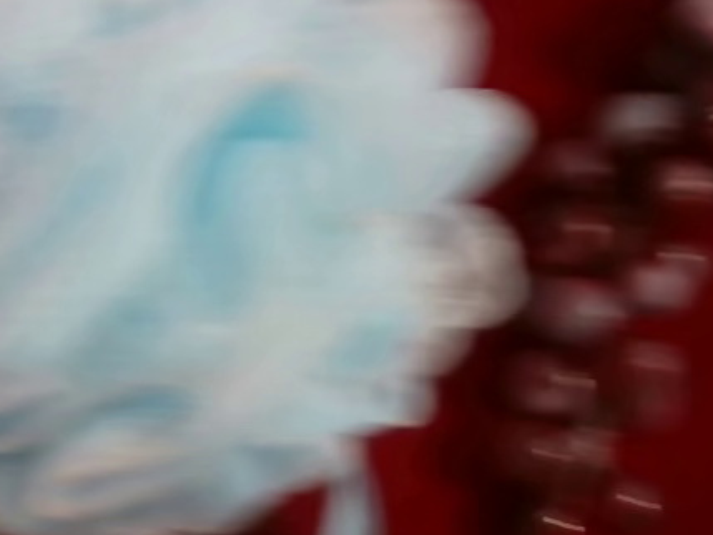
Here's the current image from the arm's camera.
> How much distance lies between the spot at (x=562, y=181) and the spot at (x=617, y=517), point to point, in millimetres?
96
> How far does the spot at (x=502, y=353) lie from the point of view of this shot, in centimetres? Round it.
29
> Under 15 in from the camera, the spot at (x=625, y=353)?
Yes
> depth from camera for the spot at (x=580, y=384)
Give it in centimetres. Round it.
27
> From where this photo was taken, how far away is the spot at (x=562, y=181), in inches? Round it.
11
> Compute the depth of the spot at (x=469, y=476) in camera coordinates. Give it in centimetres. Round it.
28
